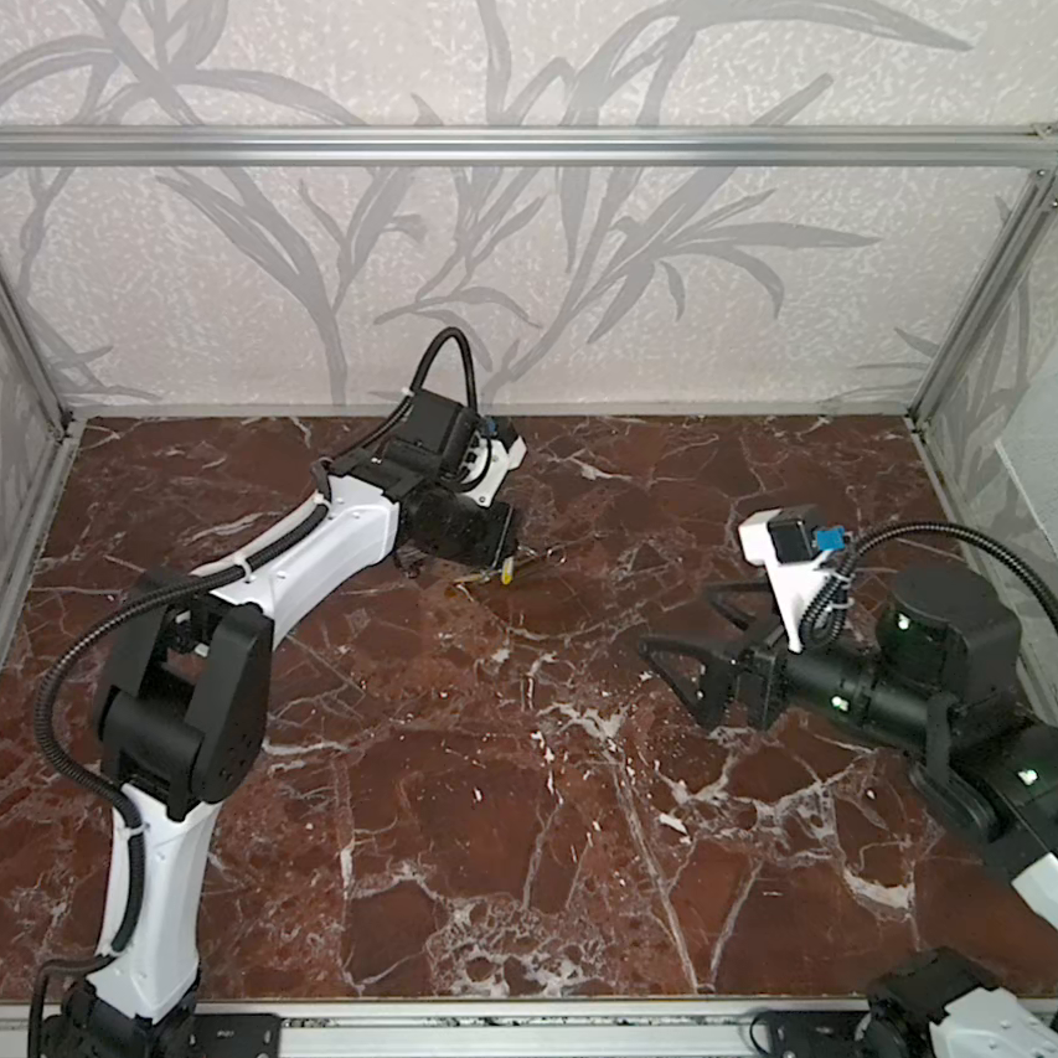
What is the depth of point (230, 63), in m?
0.926
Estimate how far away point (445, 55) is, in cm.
92.2
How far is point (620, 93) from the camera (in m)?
0.954
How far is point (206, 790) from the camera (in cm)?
54.4
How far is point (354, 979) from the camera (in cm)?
79.6
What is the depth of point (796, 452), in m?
1.207
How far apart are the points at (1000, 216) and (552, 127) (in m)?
0.542
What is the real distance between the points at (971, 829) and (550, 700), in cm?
49.6
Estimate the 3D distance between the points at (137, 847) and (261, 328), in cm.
74.4
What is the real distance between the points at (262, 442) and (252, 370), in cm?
10.3
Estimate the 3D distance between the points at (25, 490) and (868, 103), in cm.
112.3
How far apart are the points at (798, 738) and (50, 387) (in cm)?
101.8
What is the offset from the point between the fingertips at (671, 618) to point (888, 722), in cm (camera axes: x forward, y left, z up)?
-11.9, -11.0, -5.0
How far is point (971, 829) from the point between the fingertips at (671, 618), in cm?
24.5
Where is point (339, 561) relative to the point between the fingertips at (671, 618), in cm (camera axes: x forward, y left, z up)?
-4.4, 25.0, 4.7
